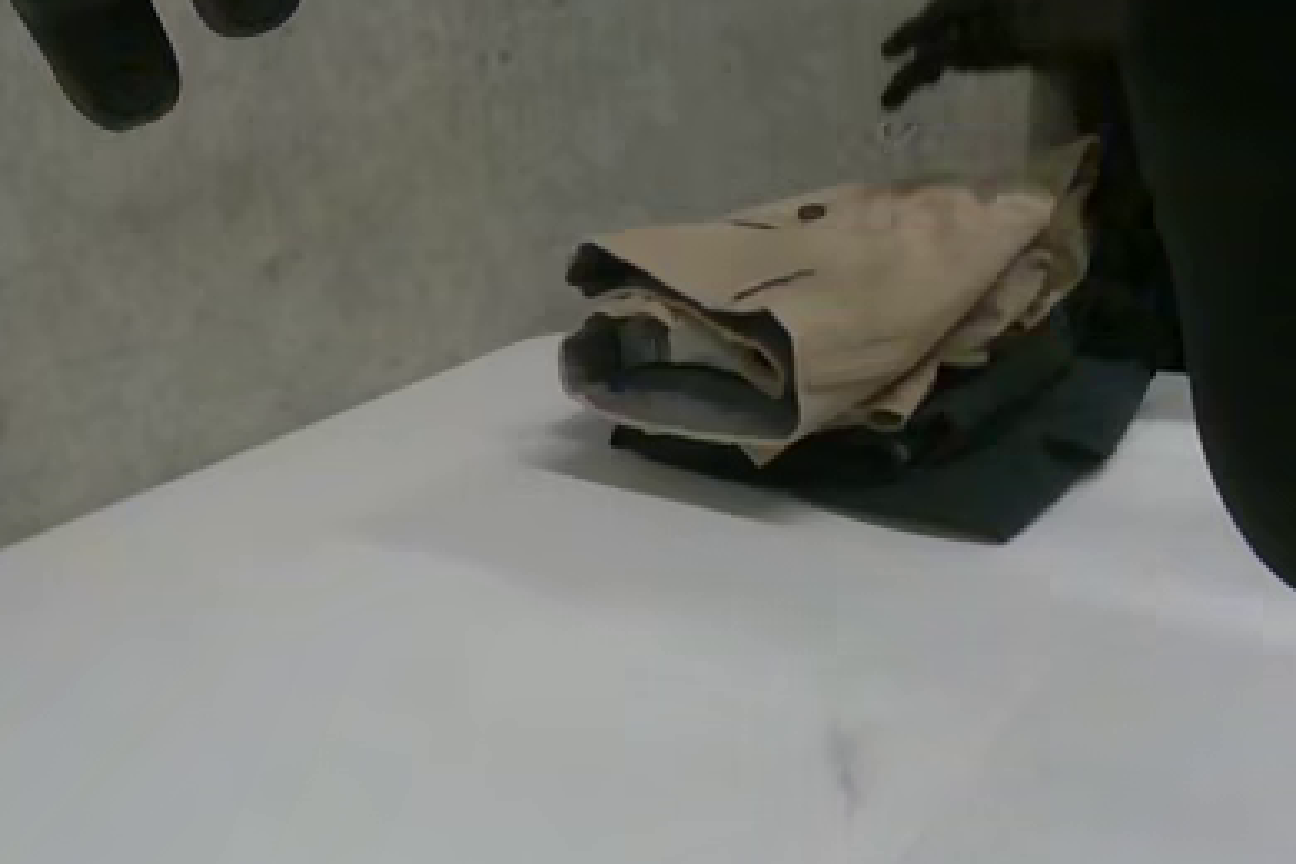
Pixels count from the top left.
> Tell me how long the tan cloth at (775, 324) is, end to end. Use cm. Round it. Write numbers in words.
Twenty-seven centimetres
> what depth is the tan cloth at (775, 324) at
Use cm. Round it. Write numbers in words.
Sixty-one centimetres
